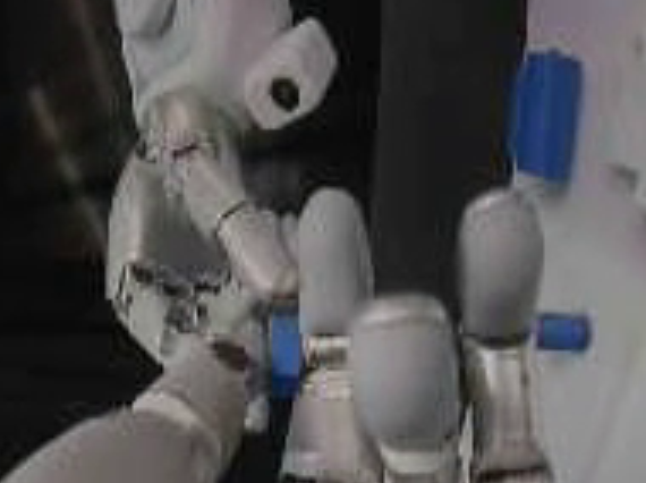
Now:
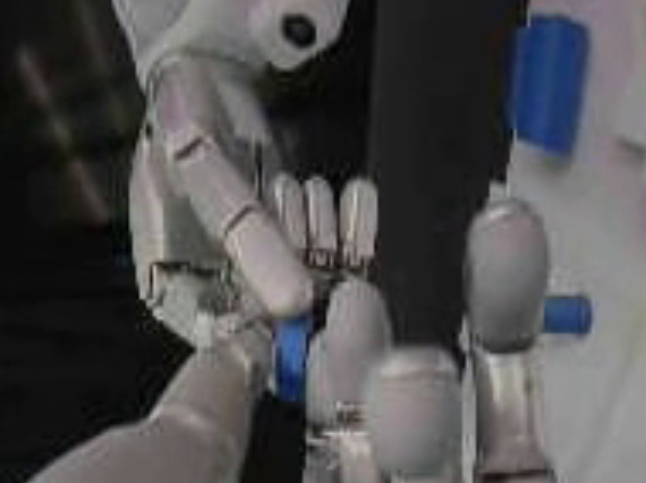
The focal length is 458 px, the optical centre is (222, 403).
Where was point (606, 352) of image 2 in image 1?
[605, 367]
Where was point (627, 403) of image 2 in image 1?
[625, 413]
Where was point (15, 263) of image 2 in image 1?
[24, 298]
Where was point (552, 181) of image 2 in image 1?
[550, 210]
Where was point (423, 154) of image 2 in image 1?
[426, 189]
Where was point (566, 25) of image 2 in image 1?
[560, 60]
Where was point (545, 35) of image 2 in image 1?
[541, 71]
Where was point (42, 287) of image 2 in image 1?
[51, 322]
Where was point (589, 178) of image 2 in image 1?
[585, 205]
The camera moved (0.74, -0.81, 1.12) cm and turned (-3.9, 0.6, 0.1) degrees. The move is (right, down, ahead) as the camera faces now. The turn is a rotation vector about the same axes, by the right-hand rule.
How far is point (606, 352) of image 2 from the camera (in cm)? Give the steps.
Match in image 1: (605, 367)
Lens distortion: too large to triangulate
Depth by eye ≈ 17.6 cm
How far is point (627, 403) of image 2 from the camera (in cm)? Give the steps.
Match in image 1: (625, 413)
Lens distortion: too large to triangulate
Depth by eye ≈ 16.8 cm
